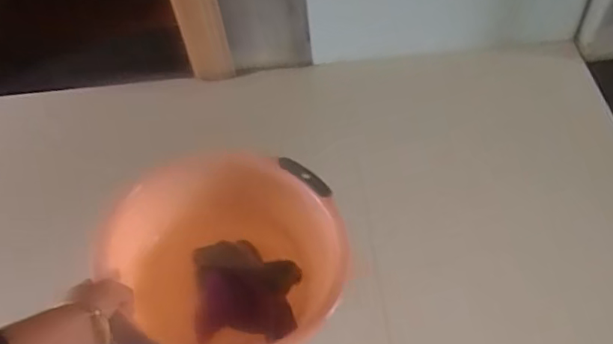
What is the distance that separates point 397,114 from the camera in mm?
2056

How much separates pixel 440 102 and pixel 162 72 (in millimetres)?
1010

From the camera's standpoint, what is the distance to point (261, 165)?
762 millimetres

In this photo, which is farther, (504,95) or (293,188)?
(504,95)

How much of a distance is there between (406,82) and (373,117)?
0.174 metres

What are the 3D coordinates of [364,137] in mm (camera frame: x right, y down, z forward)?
(212, -128, 2064)

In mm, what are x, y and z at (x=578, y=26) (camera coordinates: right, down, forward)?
(975, -522, 1962)

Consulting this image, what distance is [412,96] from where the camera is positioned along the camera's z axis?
2.015 metres

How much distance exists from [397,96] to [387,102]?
4.2 centimetres

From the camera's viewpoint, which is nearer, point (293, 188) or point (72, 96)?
point (293, 188)

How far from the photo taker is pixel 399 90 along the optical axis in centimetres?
201.0

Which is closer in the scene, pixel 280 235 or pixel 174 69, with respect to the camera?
pixel 280 235

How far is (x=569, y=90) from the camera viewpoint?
6.405ft

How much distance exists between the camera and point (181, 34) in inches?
77.73

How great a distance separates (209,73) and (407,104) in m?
0.728

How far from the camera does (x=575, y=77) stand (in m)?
1.943

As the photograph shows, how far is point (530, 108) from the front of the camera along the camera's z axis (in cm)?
200.8

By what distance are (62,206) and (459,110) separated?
1.521m

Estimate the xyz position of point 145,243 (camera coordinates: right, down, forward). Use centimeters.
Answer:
(-20.9, 9.3, 75.0)

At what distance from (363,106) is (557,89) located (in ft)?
2.288

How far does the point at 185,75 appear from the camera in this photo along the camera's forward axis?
207.8 cm
